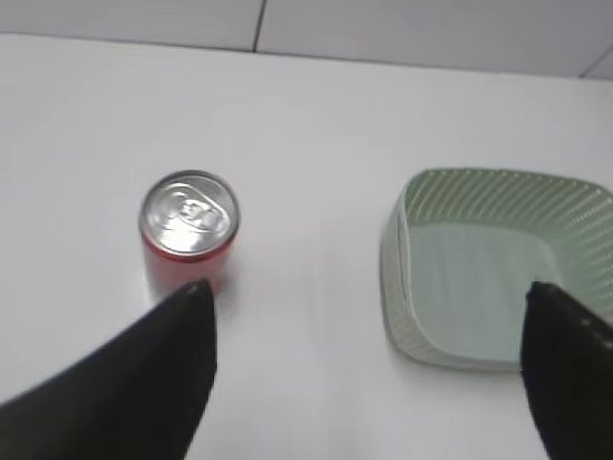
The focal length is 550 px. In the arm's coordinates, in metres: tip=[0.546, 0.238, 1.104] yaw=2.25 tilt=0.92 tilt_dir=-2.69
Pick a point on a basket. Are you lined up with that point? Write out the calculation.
Basket: pixel (472, 236)
Spot straight below the gripper: (230, 447)
Error right in the picture ≈ 0.212 m
Error up in the picture ≈ 0.193 m
Picture right, in the arm's axes = (cos(yaw), sin(yaw)) = (cos(2.25), sin(2.25)) = (-0.628, 0.778)
Picture up, in the arm's axes = (-sin(yaw), cos(yaw)) = (-0.778, -0.628)
Move = error right × picture right + error up × picture up = 0.212 × (-0.628, 0.778) + 0.193 × (-0.778, -0.628) = (-0.283, 0.044) m
New position = tip + move = (0.546, 0.238) + (-0.283, 0.044) = (0.263, 0.282) m
Length of the move = √((-0.283)² + 0.044²) = 0.286 m
Lined up (within 0.02 m)? 0.286 ≥ 0.02, so no
